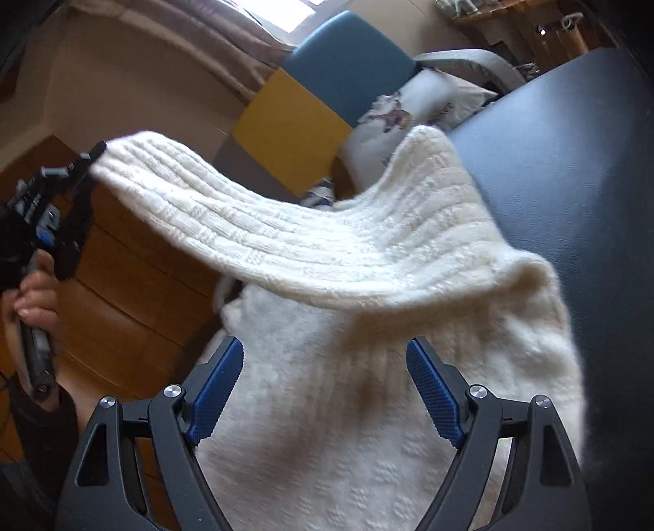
Q1. Work out how far the surface at <251, 161> is from the camera's viewpoint.
A1. Around 1006 millimeters.

Q2. camera to the surface at <180, 281> distance pls
A2. Around 1410 millimeters.

Q3. Measure the surface at <328, 159> to the surface at <180, 281>, straight line.
A3. Around 1160 millimeters.

Q4. What distance is the surface at <265, 179> from the camera at?
A4. Around 1038 millimeters.

Q5. The surface at <515, 333> is how far from the camera?
A5. Around 93 millimeters.

Q6. Could you estimate how far the surface at <328, 159> is from the camera?
A6. Around 928 millimeters.

